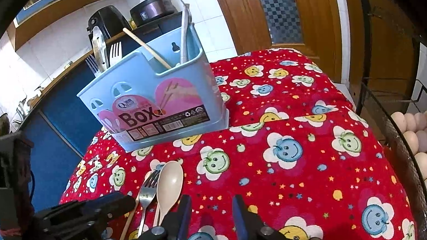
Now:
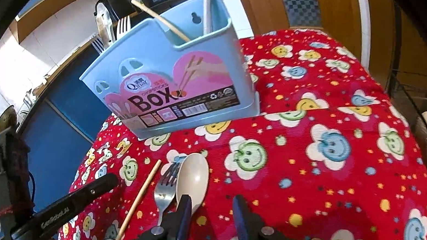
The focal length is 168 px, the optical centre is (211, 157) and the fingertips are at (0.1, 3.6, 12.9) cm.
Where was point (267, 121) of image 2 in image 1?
[230, 133]
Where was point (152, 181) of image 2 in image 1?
[137, 185]
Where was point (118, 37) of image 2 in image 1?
[110, 60]
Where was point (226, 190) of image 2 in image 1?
[196, 189]
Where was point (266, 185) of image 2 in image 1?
[228, 183]
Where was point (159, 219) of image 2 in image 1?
[144, 217]
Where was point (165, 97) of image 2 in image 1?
[149, 114]
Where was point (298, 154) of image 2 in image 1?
[255, 158]
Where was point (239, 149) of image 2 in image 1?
[208, 157]
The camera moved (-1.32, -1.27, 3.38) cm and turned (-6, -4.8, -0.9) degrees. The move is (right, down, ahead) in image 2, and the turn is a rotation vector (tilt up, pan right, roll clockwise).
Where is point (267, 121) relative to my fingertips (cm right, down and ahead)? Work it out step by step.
Match in image 1: (230, 133)
Lens distortion: too large to triangulate
Estimated depth ≈ 14.4 cm
Right of the camera ≈ 5.1 cm
Down from the camera ≈ -3.3 cm
Offset = (right, down, depth) − fingertips = (5.1, -3.3, 14.4) − (0.1, 3.6, 12.9) = (5.0, -6.9, 1.5) cm
Between the fingers? no
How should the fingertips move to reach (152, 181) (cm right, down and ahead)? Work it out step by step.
Match in image 1: (137, 185)
Lens distortion: too large to triangulate
Estimated depth ≈ 17.8 cm
Right of the camera ≈ -6.5 cm
Down from the camera ≈ 2.7 cm
Offset = (right, down, depth) − fingertips = (-6.5, 2.7, 17.8) − (0.1, 3.6, 12.9) = (-6.6, -0.9, 4.9) cm
Between the fingers? no
